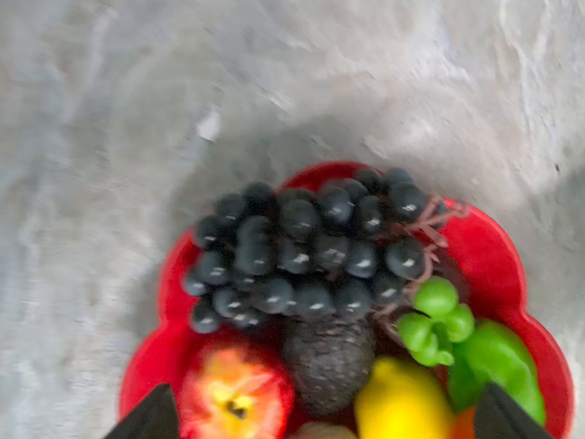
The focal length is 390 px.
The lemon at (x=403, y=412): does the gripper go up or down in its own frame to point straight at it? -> down
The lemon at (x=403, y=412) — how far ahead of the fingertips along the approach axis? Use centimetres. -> 7.4
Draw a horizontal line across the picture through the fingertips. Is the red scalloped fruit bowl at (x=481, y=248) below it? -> no
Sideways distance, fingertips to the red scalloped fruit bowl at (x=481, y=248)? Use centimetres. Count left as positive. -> -9.8
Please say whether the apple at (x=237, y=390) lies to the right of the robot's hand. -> no
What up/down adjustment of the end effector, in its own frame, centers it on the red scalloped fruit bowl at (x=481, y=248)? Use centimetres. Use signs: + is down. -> 5.4
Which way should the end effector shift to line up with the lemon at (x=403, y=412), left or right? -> right
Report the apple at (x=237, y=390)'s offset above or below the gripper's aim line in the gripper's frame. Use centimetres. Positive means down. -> 9.6
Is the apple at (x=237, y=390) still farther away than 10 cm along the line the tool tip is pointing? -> no
